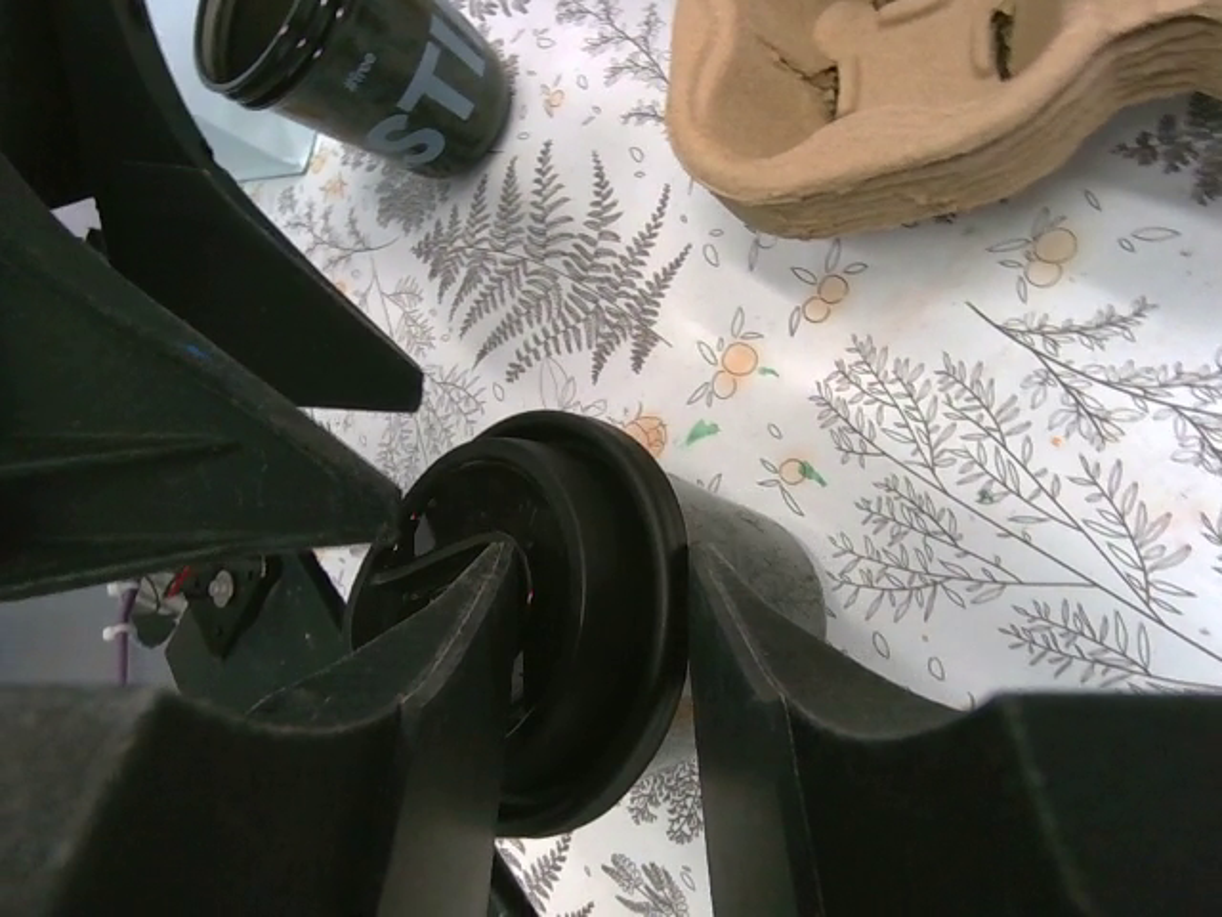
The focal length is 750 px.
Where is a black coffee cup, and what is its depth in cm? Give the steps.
Position in the image: (396, 77)
Edges: (212, 88), (508, 88)
Span in the image = 508 - 212 = 296 px
Real span: about 11.9 cm
Depth = focal length * real span / span in the image = 750 * 11.9 / 296 = 30.2 cm
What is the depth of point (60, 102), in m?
0.162
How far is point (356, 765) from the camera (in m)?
0.052
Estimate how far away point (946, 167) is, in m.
0.162
